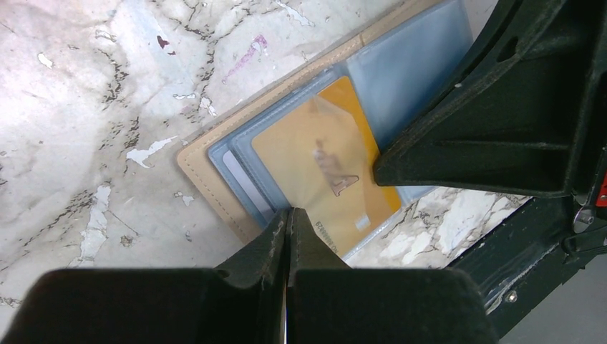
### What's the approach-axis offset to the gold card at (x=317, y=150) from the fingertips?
Around 2.2 cm

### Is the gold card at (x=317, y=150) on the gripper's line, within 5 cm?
Yes

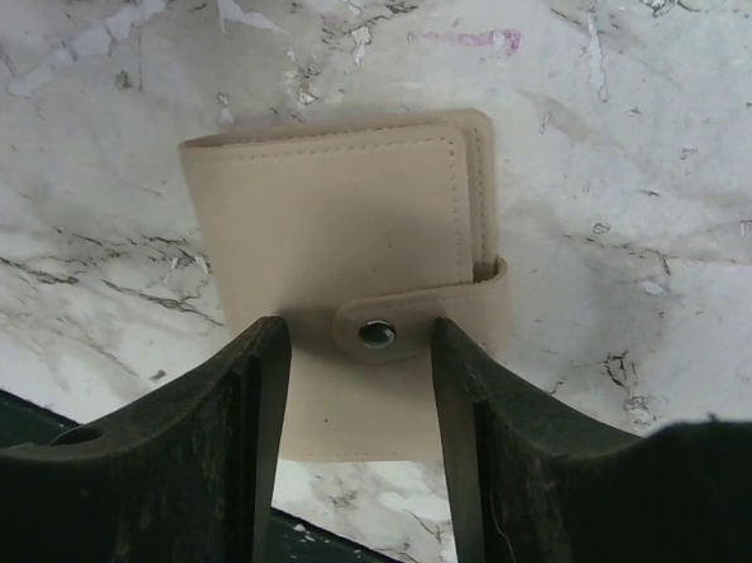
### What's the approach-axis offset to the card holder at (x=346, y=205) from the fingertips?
Around 1.9 cm

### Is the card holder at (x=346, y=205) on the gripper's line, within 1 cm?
No

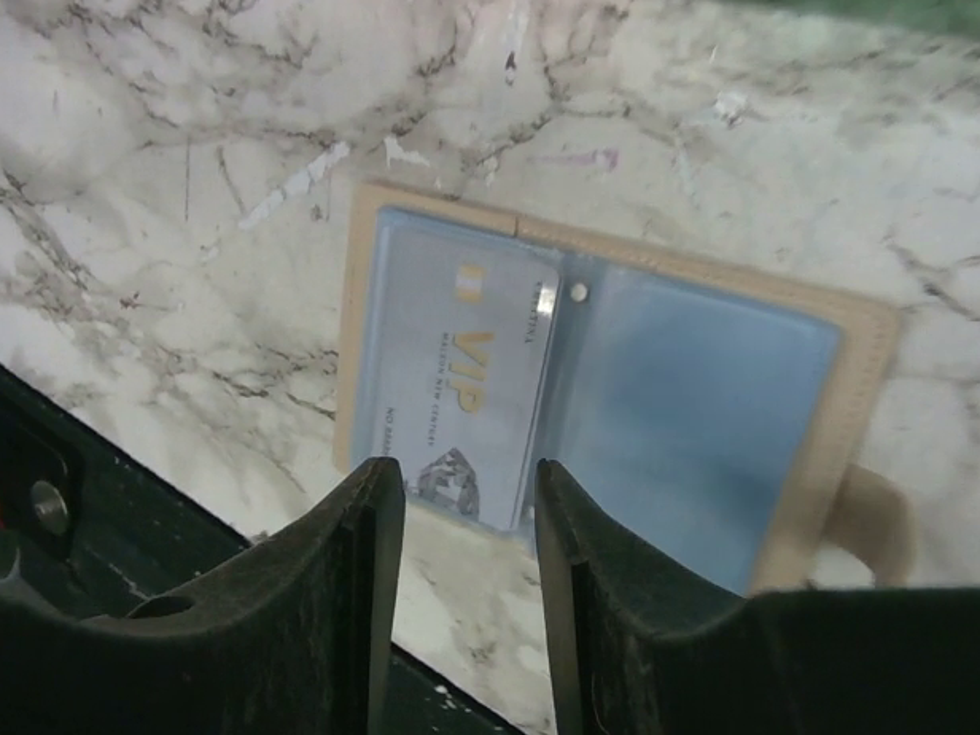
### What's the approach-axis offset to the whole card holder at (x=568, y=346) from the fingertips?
Around 5.3 cm

